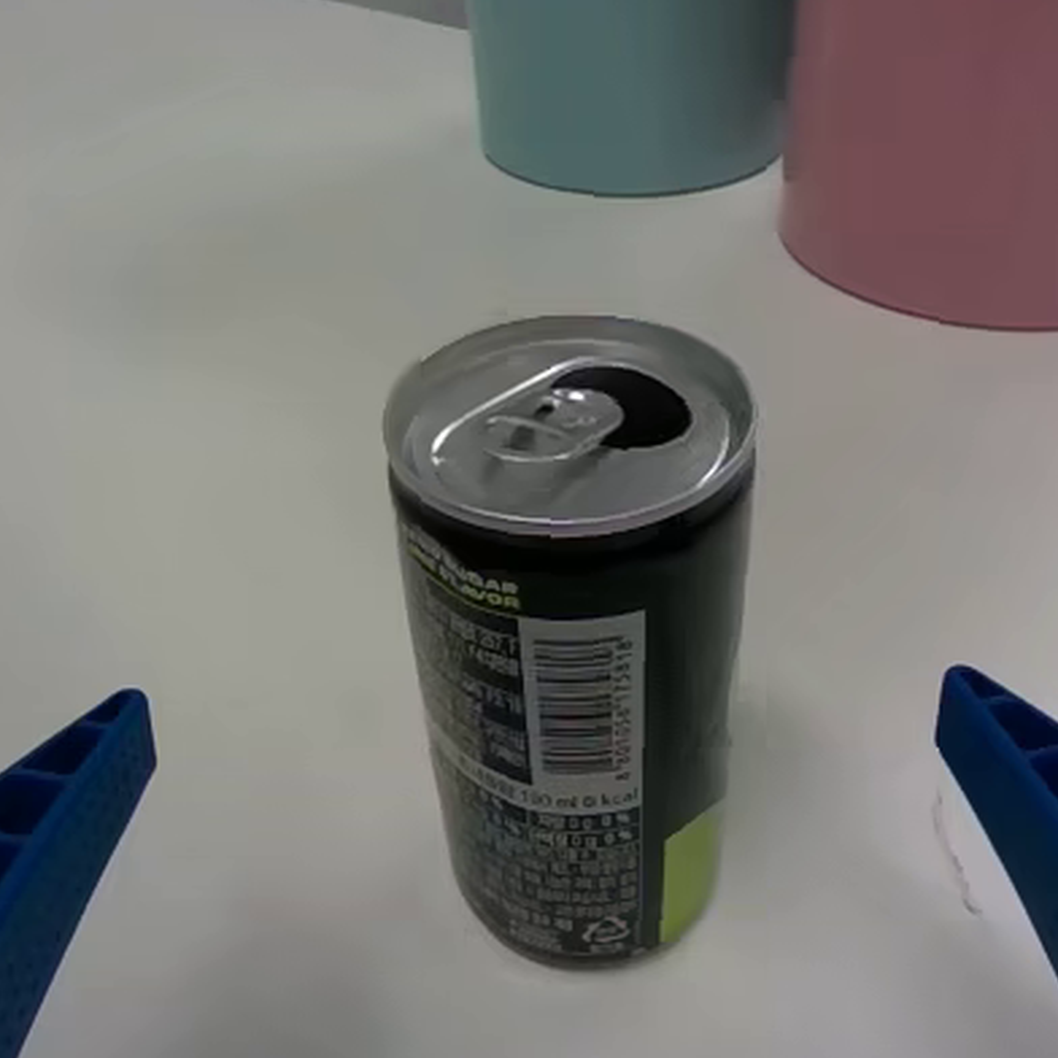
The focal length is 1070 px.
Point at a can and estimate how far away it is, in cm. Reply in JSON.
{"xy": [576, 549], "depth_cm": 13.0}
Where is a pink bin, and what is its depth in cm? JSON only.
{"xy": [997, 20], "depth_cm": 30.5}
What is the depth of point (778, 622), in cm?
25.2
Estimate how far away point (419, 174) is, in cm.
49.2
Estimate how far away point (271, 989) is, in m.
0.185
